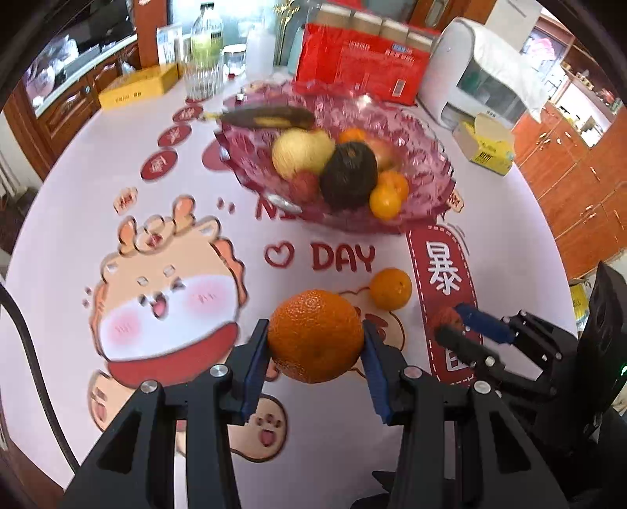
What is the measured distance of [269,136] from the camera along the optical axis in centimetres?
27.7

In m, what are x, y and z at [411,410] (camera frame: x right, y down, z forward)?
(0.032, 0.046, 0.062)

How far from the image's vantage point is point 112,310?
0.18m

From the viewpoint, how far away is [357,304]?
23.0 centimetres

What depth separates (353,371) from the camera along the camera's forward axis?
0.20 metres

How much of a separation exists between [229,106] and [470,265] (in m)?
0.46

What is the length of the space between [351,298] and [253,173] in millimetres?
152

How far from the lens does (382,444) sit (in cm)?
17.6

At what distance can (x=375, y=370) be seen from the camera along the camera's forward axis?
0.281 feet

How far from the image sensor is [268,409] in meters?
0.18

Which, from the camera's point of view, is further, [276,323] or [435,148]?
[435,148]

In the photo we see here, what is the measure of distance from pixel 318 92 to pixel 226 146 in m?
0.19

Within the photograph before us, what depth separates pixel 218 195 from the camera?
0.835 feet

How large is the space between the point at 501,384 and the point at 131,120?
61.2cm

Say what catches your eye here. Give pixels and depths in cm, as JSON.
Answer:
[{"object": "tablecloth", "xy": [243, 274], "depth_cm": 22.3}]

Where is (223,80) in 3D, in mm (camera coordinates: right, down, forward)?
(-176, -368, 348)

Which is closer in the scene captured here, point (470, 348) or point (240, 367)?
point (240, 367)

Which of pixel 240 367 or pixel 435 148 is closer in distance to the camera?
pixel 240 367
